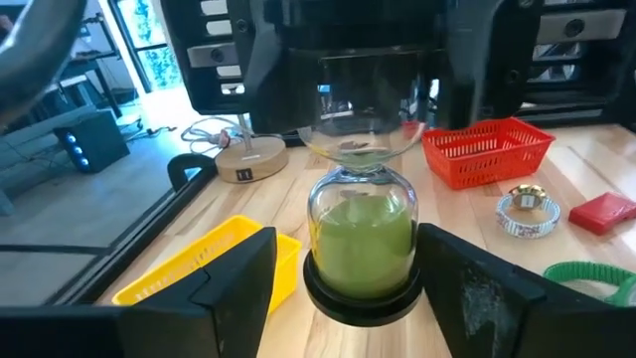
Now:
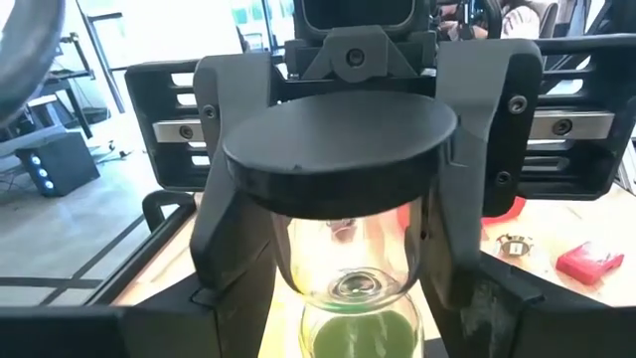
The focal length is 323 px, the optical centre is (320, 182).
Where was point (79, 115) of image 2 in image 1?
[108, 96]
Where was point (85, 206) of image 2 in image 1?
[118, 181]
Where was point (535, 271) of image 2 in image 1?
[545, 223]
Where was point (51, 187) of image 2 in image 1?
[86, 164]
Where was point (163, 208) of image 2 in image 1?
[187, 171]
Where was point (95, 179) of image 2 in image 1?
[126, 156]
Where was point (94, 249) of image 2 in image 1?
[128, 220]
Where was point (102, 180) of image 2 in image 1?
[132, 157]
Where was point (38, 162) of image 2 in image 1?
[73, 140]
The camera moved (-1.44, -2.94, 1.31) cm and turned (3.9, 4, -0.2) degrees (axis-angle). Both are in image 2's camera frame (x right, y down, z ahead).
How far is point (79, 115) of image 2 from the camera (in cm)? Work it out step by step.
Match in image 1: (108, 96)
Lens distortion: small
Without the rotation = (108, 96) rotated by (-3.9, -4, 0.2) degrees = (78, 115)
Disparity in x = 78 − 79 = -1 px, too small to triangulate
Estimated depth ≈ 367.5 cm
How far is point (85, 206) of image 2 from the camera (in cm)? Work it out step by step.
Match in image 1: (118, 181)
Lens distortion: small
Without the rotation = (118, 181) rotated by (-3.9, -4, 0.2) degrees = (85, 203)
Disparity in y = 203 − 206 = -3 px, too small to triangulate
Estimated depth ≈ 275.4 cm
